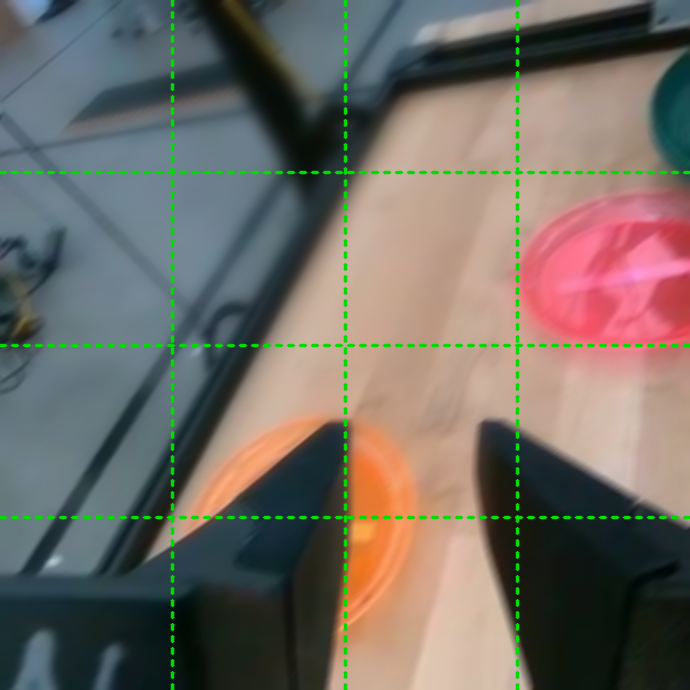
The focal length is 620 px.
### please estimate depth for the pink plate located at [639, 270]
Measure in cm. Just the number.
44.4

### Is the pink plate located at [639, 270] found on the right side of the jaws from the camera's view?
Yes

